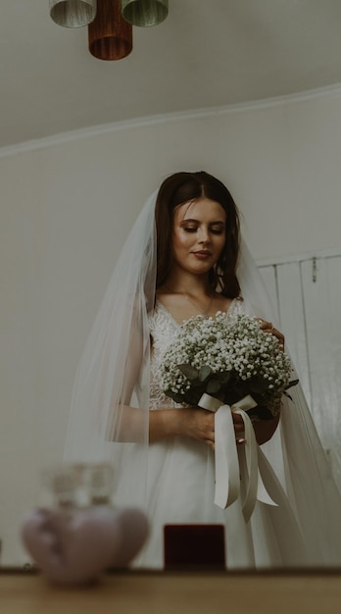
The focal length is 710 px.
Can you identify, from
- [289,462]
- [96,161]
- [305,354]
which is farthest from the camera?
[96,161]

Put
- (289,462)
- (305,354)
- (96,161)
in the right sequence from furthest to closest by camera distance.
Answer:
(96,161), (305,354), (289,462)

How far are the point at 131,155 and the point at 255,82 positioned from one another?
1.82ft

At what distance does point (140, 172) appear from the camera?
9.16 ft

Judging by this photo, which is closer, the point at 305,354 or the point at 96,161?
the point at 305,354

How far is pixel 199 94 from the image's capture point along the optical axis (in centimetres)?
268

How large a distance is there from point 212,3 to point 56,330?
4.18 ft

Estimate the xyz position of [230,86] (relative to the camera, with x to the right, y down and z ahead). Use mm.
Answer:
(223, -812, 2635)

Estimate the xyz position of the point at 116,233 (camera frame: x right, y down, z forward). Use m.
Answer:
(-0.21, -0.28, 2.75)

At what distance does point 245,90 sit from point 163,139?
37 centimetres

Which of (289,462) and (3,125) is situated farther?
(3,125)

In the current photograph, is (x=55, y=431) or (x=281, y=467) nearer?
(x=281, y=467)

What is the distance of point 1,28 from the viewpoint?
2324mm

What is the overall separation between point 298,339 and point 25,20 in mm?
1379

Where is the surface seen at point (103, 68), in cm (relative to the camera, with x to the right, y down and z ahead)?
(-24, -85, 254)

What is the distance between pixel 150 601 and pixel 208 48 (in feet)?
7.33

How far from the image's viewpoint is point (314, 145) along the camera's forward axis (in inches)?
103

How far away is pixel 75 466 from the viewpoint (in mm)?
543

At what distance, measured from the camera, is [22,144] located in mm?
2936

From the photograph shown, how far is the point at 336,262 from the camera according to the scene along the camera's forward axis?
8.11ft

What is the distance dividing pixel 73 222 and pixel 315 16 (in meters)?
1.16

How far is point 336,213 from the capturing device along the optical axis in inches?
99.3

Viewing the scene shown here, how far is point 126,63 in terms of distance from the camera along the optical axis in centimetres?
252
